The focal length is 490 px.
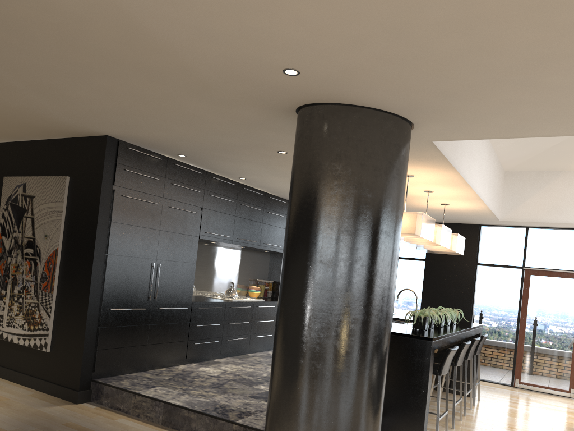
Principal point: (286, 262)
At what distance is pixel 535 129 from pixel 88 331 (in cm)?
439

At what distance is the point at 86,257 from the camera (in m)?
5.07

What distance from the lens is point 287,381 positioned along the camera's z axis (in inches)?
135

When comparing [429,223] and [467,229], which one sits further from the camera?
[467,229]

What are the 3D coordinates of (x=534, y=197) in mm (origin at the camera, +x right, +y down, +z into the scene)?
(3952, -1048, 7903)

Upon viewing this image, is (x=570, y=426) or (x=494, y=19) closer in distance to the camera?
(x=494, y=19)

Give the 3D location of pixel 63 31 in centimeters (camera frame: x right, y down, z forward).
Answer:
(-124, -128, 274)

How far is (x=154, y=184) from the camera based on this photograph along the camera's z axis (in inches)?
221

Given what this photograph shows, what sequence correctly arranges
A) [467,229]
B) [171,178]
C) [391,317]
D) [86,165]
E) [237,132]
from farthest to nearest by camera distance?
[467,229], [171,178], [86,165], [237,132], [391,317]

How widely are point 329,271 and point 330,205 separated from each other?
46cm

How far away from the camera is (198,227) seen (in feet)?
20.8

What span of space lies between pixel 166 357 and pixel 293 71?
4.12m

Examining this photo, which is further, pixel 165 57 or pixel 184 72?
pixel 184 72

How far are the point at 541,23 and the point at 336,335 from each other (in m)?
2.13

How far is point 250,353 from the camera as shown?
766 centimetres

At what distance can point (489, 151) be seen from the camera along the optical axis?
660 centimetres

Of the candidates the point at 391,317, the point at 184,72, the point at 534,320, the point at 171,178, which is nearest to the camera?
the point at 184,72

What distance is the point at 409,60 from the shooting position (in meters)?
2.66

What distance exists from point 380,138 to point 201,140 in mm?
2052

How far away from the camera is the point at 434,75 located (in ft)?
9.21

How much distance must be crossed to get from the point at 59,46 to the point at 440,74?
2240mm

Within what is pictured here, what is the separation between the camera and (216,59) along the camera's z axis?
2897 millimetres

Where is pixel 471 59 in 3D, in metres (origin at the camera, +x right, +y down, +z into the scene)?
(0.96, -1.05, 2.56)
